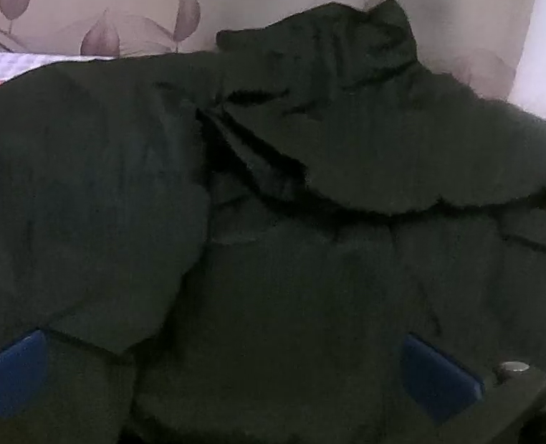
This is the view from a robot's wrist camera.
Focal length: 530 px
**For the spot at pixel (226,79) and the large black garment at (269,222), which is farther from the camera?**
The spot at pixel (226,79)

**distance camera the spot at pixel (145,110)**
~0.331 metres

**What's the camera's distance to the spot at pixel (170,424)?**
~0.196 metres

